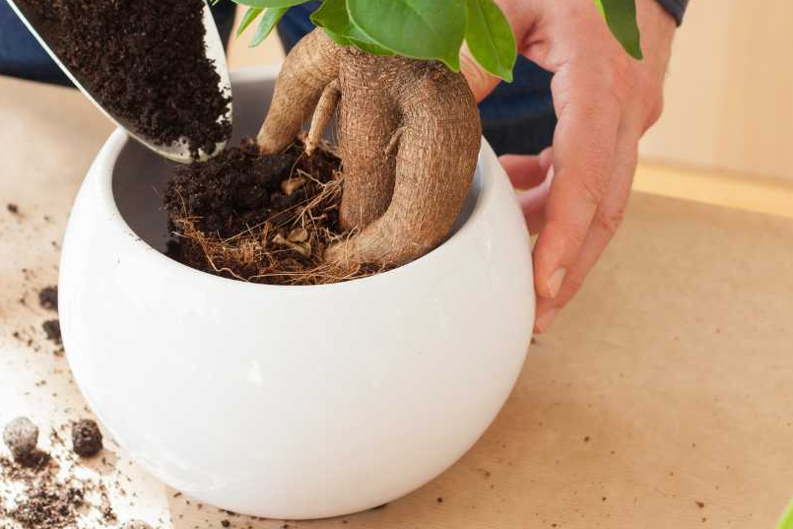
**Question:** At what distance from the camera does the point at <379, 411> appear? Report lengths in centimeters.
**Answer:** 80 cm

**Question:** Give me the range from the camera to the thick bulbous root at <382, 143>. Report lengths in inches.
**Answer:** 33 in

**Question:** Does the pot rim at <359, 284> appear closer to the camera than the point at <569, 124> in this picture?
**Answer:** Yes

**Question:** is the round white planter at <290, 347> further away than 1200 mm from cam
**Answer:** No

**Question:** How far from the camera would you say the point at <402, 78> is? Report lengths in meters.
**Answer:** 0.82 m

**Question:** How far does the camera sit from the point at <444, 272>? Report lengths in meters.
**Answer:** 0.81 m

